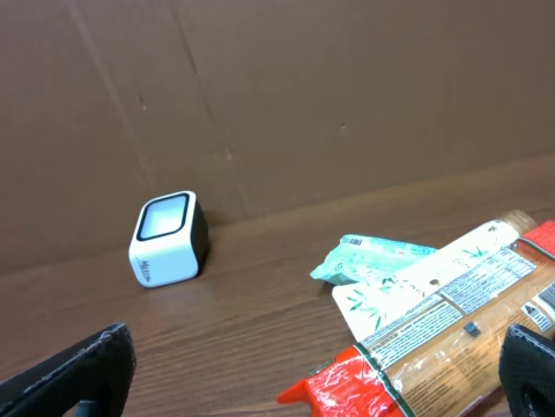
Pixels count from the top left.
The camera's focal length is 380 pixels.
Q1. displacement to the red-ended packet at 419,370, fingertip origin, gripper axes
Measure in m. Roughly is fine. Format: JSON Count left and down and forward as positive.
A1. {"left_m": -0.07, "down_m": 0.13, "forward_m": 0.11}

